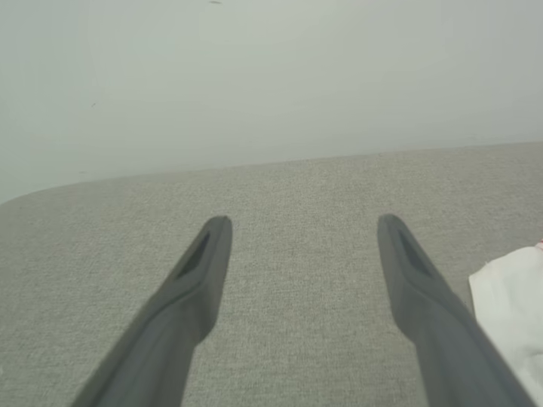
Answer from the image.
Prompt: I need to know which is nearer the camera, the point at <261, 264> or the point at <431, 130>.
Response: the point at <261, 264>

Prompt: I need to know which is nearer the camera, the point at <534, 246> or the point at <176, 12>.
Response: the point at <534, 246>

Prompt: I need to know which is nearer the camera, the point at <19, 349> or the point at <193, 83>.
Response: the point at <19, 349>

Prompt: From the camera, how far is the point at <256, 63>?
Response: 21 inches

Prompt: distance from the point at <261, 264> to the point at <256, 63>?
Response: 14 inches

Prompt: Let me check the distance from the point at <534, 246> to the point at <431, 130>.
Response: 15 inches

